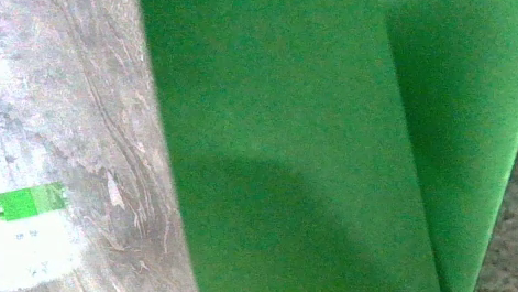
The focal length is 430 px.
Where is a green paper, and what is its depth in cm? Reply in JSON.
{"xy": [285, 125], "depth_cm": 5.7}
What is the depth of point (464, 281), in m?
0.062
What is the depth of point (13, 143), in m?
0.481
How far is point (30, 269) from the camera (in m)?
0.658
